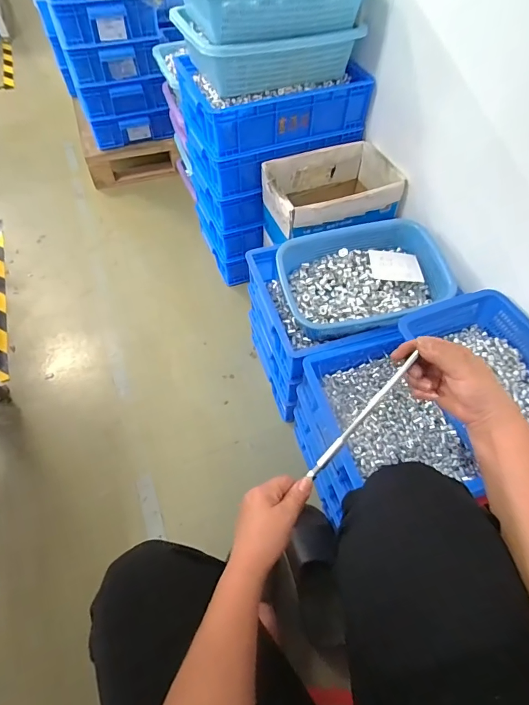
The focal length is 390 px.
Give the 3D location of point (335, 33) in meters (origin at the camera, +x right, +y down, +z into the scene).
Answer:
(0.153, -0.689, 0.846)

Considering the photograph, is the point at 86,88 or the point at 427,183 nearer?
the point at 427,183

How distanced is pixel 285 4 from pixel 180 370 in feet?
2.716

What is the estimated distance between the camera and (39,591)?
78.1cm

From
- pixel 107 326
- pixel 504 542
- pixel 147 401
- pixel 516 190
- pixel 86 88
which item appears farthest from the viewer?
pixel 86 88

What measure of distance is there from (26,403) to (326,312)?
803 millimetres

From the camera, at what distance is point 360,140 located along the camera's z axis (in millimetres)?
1026

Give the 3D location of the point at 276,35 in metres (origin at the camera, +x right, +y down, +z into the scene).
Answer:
(0.025, -0.658, 0.816)

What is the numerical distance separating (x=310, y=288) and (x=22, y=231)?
3.757 feet

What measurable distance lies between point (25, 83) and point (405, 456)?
2.554 m

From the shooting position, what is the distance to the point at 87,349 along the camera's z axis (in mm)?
1112

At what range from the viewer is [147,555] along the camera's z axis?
0.456 m

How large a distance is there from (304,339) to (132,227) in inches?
35.28

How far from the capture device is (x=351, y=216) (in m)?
0.920

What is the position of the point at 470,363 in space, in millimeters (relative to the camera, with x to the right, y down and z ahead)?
(228, 13, 429)

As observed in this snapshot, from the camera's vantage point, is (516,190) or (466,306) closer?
(516,190)

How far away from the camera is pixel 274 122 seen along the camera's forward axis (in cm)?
91.7

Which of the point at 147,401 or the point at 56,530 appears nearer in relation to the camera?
the point at 56,530

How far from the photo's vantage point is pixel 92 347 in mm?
1116

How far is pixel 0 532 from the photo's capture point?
82.2 centimetres

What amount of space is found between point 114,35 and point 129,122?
0.256 m

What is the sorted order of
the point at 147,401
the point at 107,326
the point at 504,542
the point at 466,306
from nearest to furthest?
the point at 504,542 < the point at 466,306 < the point at 147,401 < the point at 107,326

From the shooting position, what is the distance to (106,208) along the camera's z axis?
147.4cm
